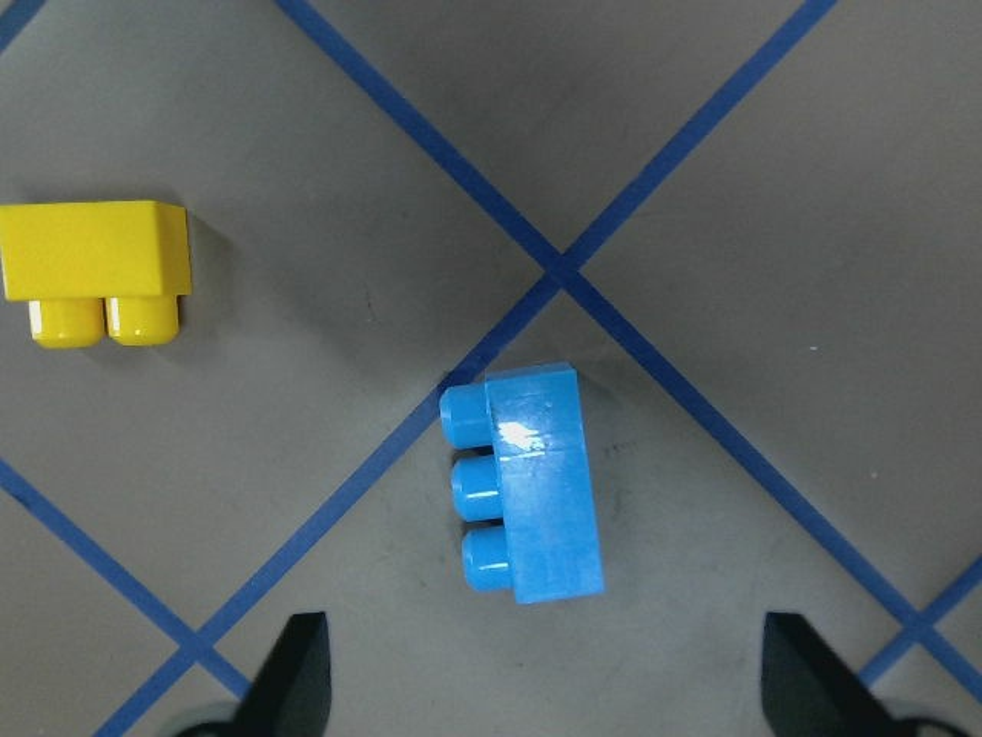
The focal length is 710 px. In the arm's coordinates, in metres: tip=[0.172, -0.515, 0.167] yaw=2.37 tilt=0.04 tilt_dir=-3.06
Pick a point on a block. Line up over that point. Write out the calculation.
Block: pixel (530, 484)
Going straight down, the gripper lands at: (519, 487)
Error right in the picture ≈ 0.004 m
Error up in the picture ≈ 0.001 m
Picture right, in the arm's axes = (cos(yaw), sin(yaw)) = (cos(2.37), sin(2.37)) = (-0.717, 0.697)
Picture up, in the arm's axes = (-sin(yaw), cos(yaw)) = (-0.697, -0.717)
Move = error right × picture right + error up × picture up = 0.004 × (-0.717, 0.697) + 0.001 × (-0.697, -0.717) = (-0.004, 0.002) m
Target = tip + move = (0.172, -0.515) + (-0.004, 0.002) = (0.168, -0.513) m
Length of the move = √((-0.004)² + 0.002²) = 0.004 m
Lined up already (within 0.02 m)? 0.004 < 0.02, so yes
